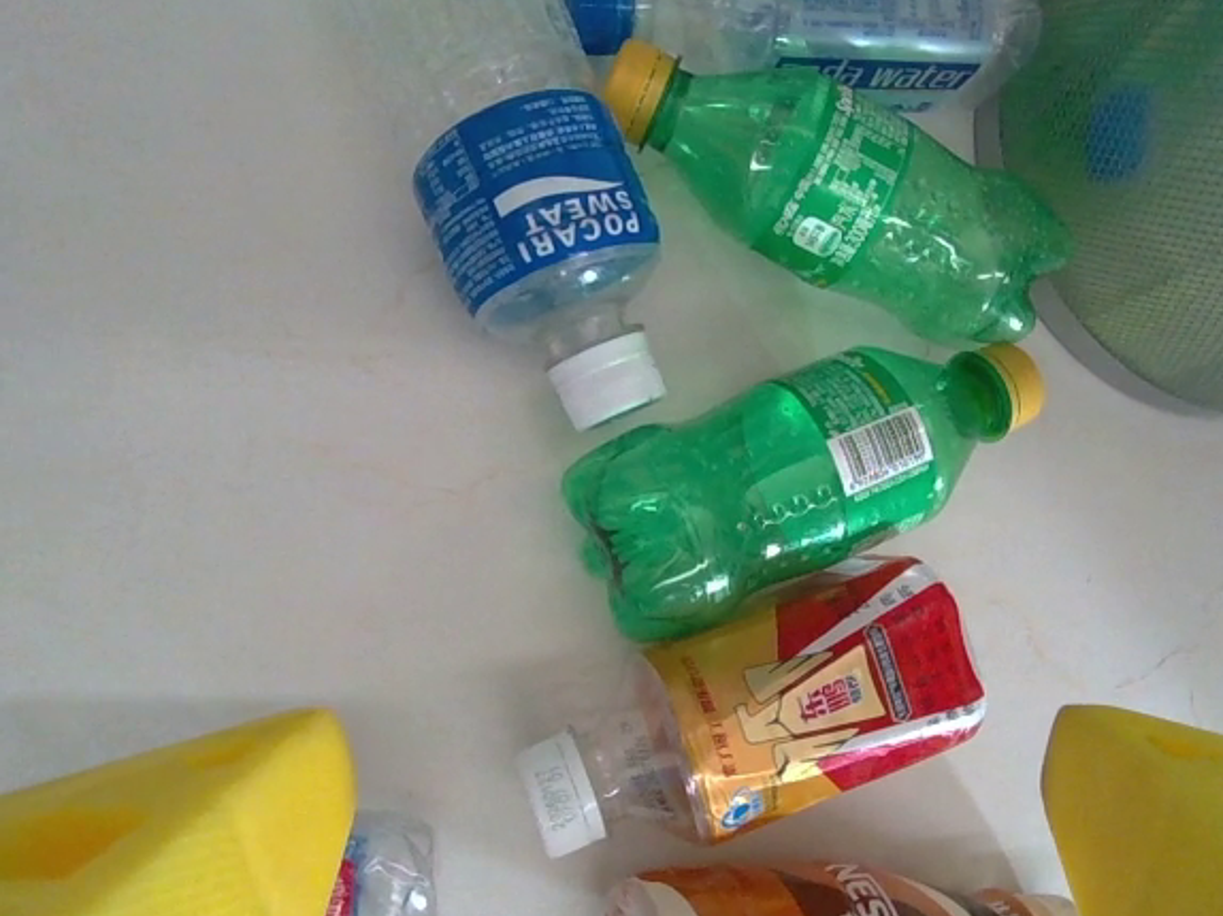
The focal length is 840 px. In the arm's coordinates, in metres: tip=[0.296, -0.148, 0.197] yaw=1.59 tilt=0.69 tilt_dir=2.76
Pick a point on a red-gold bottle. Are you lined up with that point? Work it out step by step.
Red-gold bottle: pixel (800, 708)
Going straight down, the gripper lands at: (524, 650)
Offset right in the picture ≈ 0.067 m
Offset up in the picture ≈ -0.013 m
Picture right, in the arm's axes = (cos(yaw), sin(yaw)) = (cos(1.59), sin(1.59)) = (-0.019, 1.000)
Picture up, in the arm's axes = (-sin(yaw), cos(yaw)) = (-1.000, -0.019)
Move = offset right × picture right + offset up × picture up = 0.067 × (-0.019, 1.000) + (-0.013) × (-1.000, -0.019) = (0.012, 0.067) m
Goal = tip + move = (0.296, -0.148) + (0.012, 0.067) = (0.308, -0.081) m
Distance to move = √(0.012² + 0.067²) = 0.068 m
Lined up (within 0.02 m)? 0.068 ≥ 0.02, so no
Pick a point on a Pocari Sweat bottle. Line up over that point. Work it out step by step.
Pocari Sweat bottle: pixel (533, 207)
Going straight down, the gripper lands at: (524, 650)
Offset right in the picture ≈ -0.006 m
Offset up in the picture ≈ 0.117 m
Picture right, in the arm's axes = (cos(yaw), sin(yaw)) = (cos(1.59), sin(1.59)) = (-0.019, 1.000)
Picture up, in the arm's axes = (-sin(yaw), cos(yaw)) = (-1.000, -0.019)
Move = offset right × picture right + offset up × picture up = -0.006 × (-0.019, 1.000) + 0.117 × (-1.000, -0.019) = (-0.117, -0.008) m
Goal = tip + move = (0.296, -0.148) + (-0.117, -0.008) = (0.179, -0.156) m
Distance to move = √((-0.117)² + (-0.008)²) = 0.117 m
Lined up before the move (within 0.02 m)? 0.117 ≥ 0.02, so no
